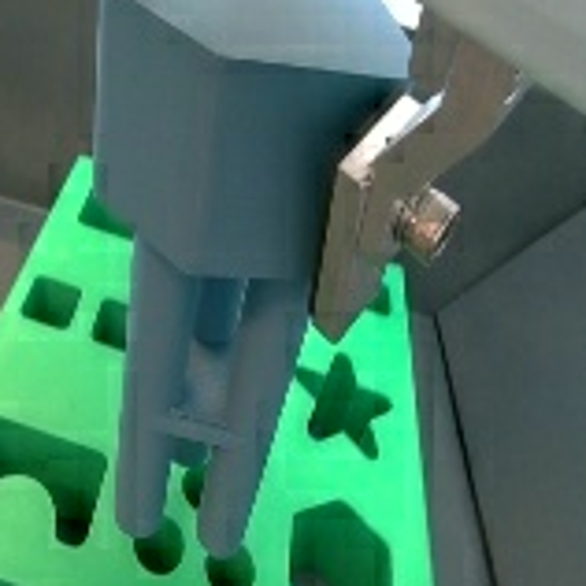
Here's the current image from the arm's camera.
Of point (x=406, y=532) and point (x=528, y=480), the one in front from the camera's view is point (x=406, y=532).
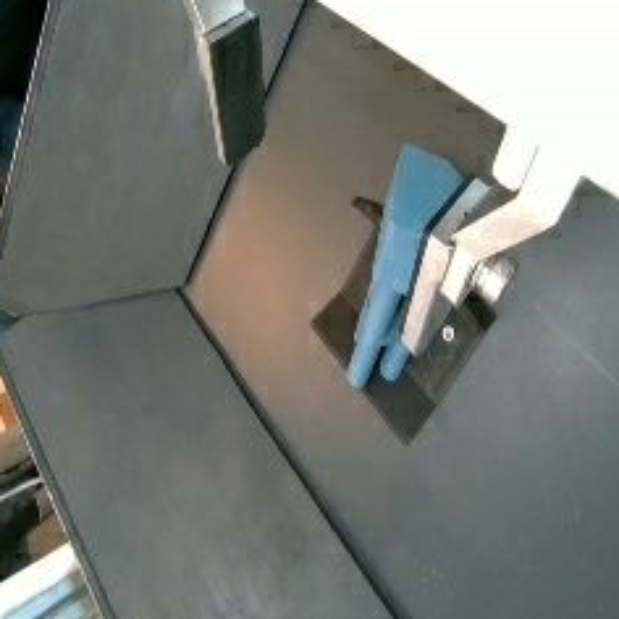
Of point (x=305, y=142) and point (x=504, y=481), the one in front from the camera's view is point (x=504, y=481).
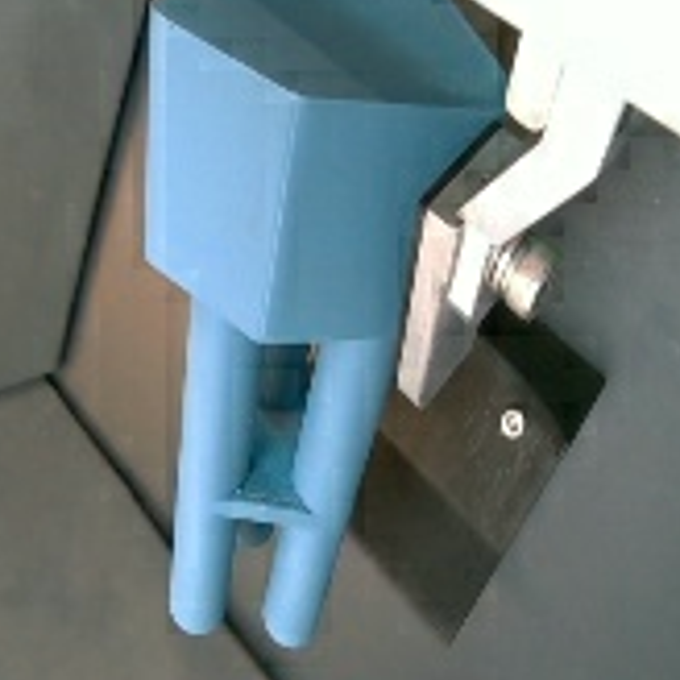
Of point (x=51, y=234) and point (x=458, y=230), the one in front from the camera's view is point (x=458, y=230).
